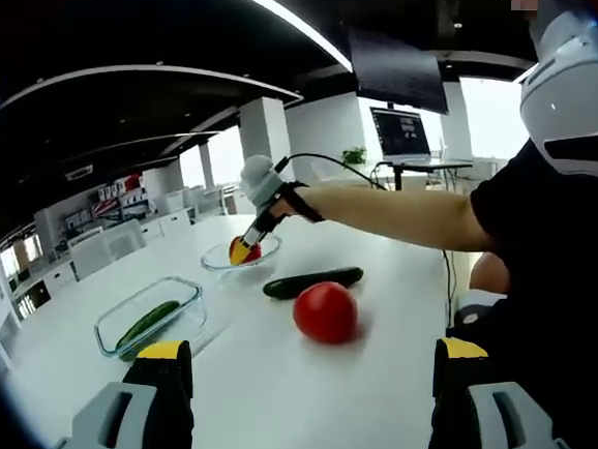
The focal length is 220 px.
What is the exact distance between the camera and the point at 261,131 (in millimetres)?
4179

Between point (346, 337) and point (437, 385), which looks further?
point (346, 337)

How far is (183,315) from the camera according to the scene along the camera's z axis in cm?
33.4

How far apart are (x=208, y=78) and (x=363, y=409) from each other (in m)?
4.047

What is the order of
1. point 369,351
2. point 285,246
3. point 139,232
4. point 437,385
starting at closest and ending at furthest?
1. point 437,385
2. point 369,351
3. point 285,246
4. point 139,232

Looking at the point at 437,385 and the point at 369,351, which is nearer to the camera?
the point at 437,385

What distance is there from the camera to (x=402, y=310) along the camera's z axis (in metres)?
0.258

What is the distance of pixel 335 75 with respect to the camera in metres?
3.606

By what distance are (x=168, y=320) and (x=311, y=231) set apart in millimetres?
494

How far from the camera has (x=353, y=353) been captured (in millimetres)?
212

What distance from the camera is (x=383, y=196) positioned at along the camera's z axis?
0.322 m

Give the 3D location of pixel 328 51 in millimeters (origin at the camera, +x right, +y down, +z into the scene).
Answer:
(351, -2373, 2273)

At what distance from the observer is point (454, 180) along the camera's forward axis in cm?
349.6

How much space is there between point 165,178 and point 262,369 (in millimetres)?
6943

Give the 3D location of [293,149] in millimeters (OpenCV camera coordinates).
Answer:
(-151, -1807, 5070)

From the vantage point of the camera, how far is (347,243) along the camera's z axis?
52.3 cm

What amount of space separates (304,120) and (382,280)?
16.633 ft

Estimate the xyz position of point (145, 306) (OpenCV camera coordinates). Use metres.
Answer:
(-0.296, 0.150, 0.320)

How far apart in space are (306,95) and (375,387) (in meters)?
5.383

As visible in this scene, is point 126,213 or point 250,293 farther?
point 126,213

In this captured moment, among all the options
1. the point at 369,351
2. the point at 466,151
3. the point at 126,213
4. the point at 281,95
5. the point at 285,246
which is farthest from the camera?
the point at 126,213

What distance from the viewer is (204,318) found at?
323 mm

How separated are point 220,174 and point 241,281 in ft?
18.341
